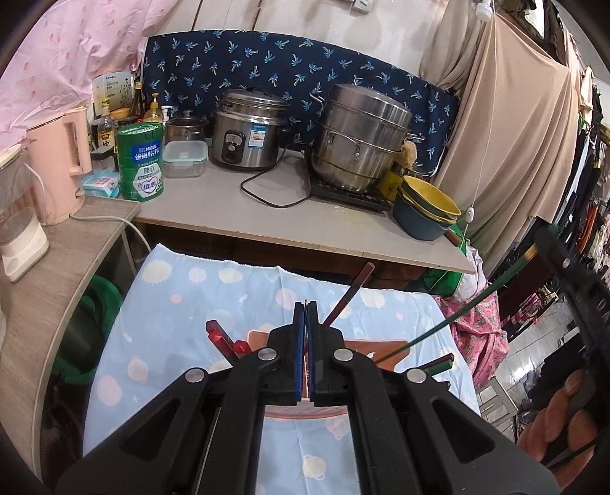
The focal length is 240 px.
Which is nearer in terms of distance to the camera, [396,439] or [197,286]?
[396,439]

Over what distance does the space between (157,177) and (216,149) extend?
10.00 inches

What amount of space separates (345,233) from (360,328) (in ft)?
0.914

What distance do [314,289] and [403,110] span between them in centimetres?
56.0

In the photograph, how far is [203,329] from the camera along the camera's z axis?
0.328 metres

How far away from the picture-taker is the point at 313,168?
77.1 centimetres

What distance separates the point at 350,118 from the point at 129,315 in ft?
2.285

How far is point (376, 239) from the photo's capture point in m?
0.648

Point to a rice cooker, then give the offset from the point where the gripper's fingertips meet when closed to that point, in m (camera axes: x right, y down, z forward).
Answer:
[248,129], offset (-0.175, -0.395, 0.507)

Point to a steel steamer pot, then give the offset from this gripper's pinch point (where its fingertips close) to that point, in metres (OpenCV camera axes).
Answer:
(362, 137), offset (0.162, -0.346, 0.471)

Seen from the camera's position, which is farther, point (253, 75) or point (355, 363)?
point (253, 75)

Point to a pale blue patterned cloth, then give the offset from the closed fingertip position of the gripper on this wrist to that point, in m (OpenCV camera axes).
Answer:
[183, 304], offset (-0.205, 0.062, 0.217)

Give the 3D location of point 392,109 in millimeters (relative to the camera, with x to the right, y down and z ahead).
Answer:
(243, -385, 543)

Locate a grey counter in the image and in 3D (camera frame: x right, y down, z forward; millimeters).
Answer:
(266,213), at (-101, -88, 595)

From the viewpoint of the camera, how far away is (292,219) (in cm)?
60.8

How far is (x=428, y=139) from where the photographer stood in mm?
867

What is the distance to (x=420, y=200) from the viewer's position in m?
0.648

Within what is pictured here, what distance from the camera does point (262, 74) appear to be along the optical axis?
743mm

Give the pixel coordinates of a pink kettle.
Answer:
(57, 163)

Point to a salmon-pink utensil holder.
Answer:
(365,348)

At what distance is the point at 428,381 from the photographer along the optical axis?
60mm

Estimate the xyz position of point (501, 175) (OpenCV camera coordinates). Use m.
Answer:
(1.019, -0.375, 0.863)

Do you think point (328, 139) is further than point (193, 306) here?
Yes
